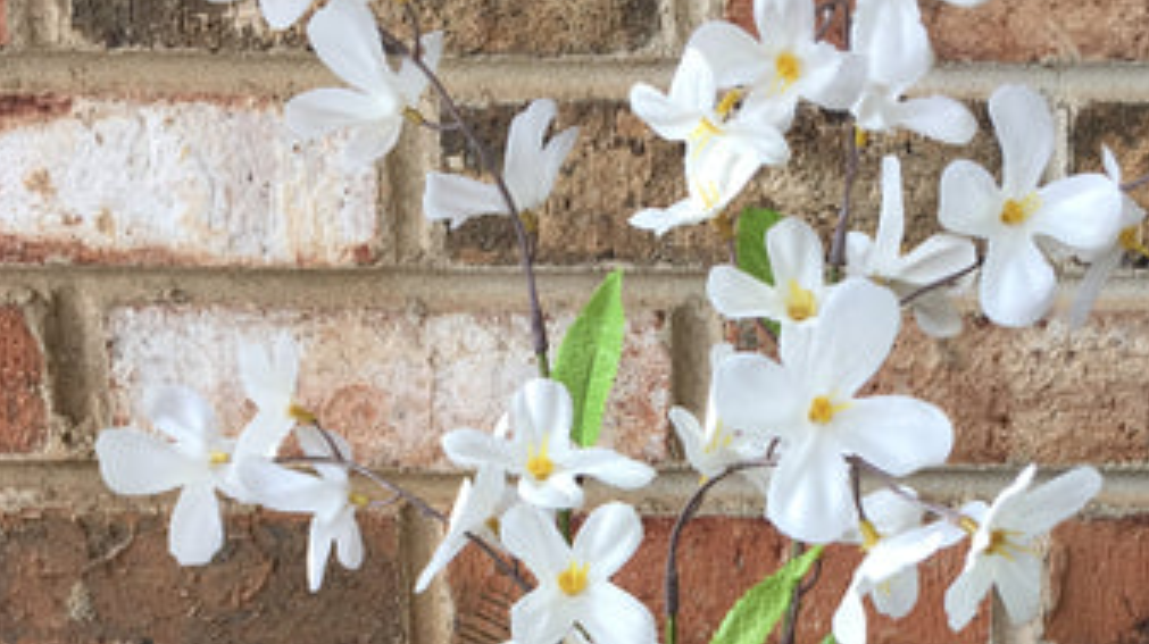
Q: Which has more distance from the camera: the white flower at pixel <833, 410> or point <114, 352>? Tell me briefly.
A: Farther: point <114, 352>
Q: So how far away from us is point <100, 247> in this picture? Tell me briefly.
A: About 111.3 centimetres from the camera.
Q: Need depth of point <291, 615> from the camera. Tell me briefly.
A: Estimated at 115.5 centimetres.
